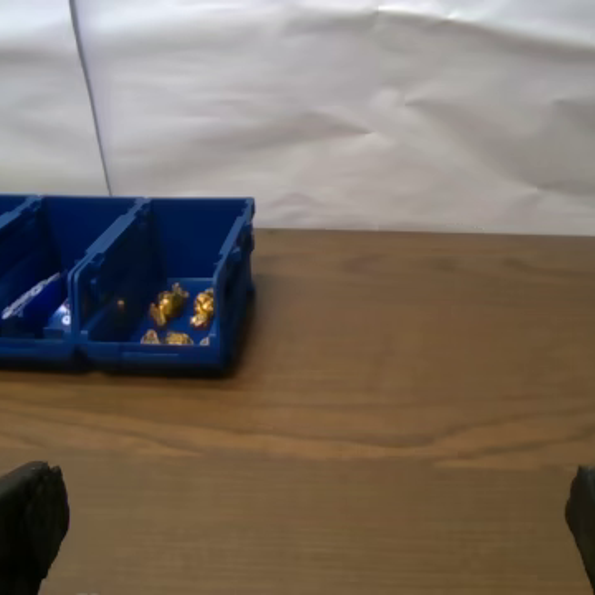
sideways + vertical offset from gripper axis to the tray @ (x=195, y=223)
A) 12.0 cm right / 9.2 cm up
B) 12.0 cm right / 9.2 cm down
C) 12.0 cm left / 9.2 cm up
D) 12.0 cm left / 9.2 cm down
D

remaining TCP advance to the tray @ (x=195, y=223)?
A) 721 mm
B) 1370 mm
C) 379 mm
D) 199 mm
C

